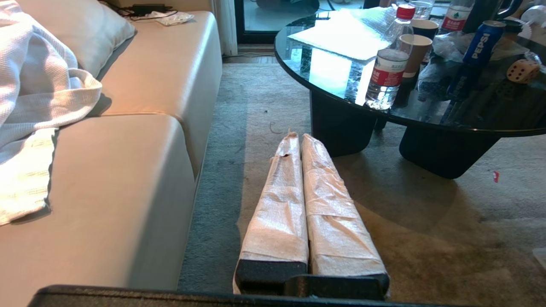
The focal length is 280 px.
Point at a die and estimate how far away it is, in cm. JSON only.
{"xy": [524, 70], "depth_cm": 73.3}
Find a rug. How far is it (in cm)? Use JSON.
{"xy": [457, 229], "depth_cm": 92.8}
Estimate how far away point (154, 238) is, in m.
0.456
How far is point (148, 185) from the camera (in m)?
0.472
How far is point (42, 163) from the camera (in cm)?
48.5
